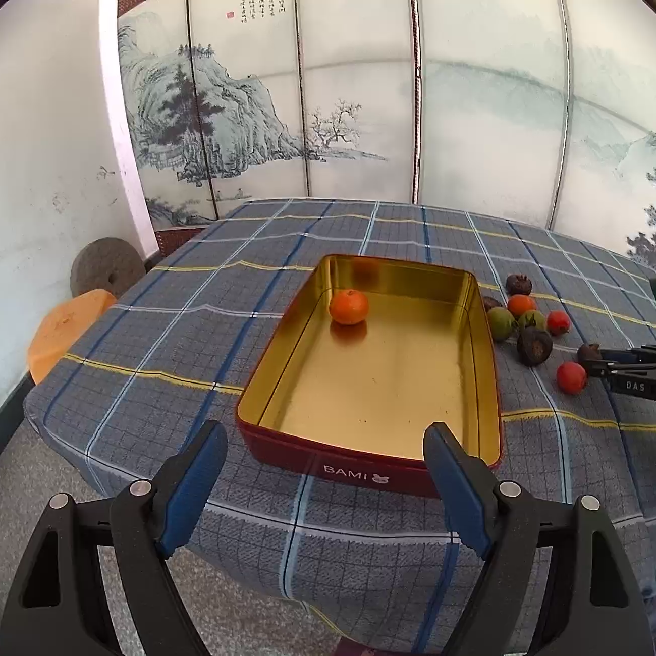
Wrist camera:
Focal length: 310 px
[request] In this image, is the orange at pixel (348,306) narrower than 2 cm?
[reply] no
